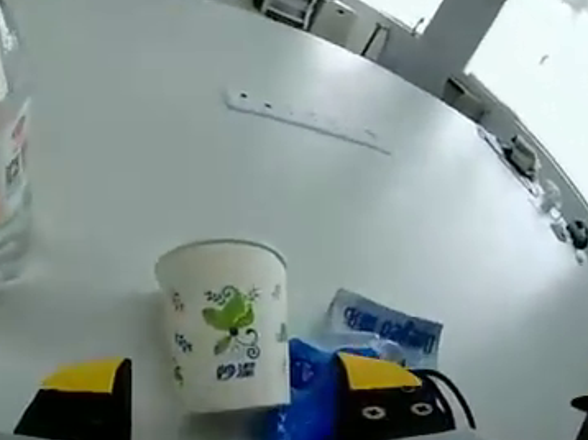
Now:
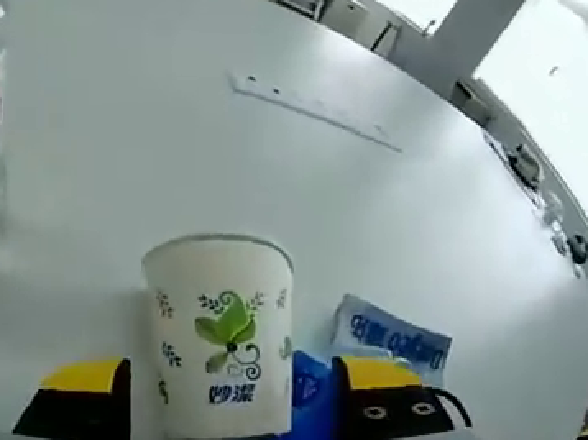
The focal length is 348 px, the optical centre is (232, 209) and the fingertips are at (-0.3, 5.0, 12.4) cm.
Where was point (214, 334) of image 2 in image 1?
[219, 322]
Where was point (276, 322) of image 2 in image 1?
[272, 311]
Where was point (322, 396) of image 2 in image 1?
[320, 381]
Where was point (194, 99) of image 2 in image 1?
[191, 118]
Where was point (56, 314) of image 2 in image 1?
[80, 316]
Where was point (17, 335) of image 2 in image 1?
[45, 337]
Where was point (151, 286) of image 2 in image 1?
[164, 287]
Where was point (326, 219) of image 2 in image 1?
[319, 222]
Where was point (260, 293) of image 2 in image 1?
[256, 286]
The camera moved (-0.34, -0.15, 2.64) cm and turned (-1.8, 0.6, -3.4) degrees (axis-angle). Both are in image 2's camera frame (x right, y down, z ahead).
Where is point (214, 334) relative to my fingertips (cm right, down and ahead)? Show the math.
Same point in image 1: (219, 322)
Lens distortion: small
Without the rotation = (219, 322) rotated by (1.8, -0.6, 3.4) degrees = (209, 309)
Parallax in y = 309 - 334 = -25 px
Pixels from centre = 309 - 209 = 100 px
Depth = (focal length × move down - pixels from centre × move ahead) / parallax = (348 × (-0.15) - 100 × 2.64) / (-25) = (-52.2 - 264) / (-25) = -316.2 / (-25) = 12.6 cm
Right of the camera ≈ -0.7 cm
Down from the camera ≈ 4.8 cm
From the fingertips = (right, down, depth) - fingertips = (-0.7, 4.8, 12.6) - (-0.3, 5.0, 12.4) = (-0.4, -0.2, 0.2) cm
Between the fingers? yes
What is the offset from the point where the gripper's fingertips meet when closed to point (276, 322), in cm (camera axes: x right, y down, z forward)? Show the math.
Same point in image 1: (272, 311)
Lens distortion: small
Without the rotation = (272, 311) rotated by (1.8, -0.6, 3.4) degrees = (262, 301)
Parallax in y = 301 - 322 = -21 px
Pixels from centre = 301 - 209 = 92 px
Depth = (focal length × move down - pixels from centre × move ahead) / parallax = (348 × (-0.15) - 92 × 2.64) / (-21) = (-52.2 - 242.88) / (-21) = -295.08 / (-21) = 14.1 cm
Right of the camera ≈ 1.9 cm
Down from the camera ≈ 4.7 cm
From the fingertips = (right, down, depth) - fingertips = (1.9, 4.7, 14.1) - (-0.3, 5.0, 12.4) = (2.2, -0.3, 1.7) cm
Between the fingers? no
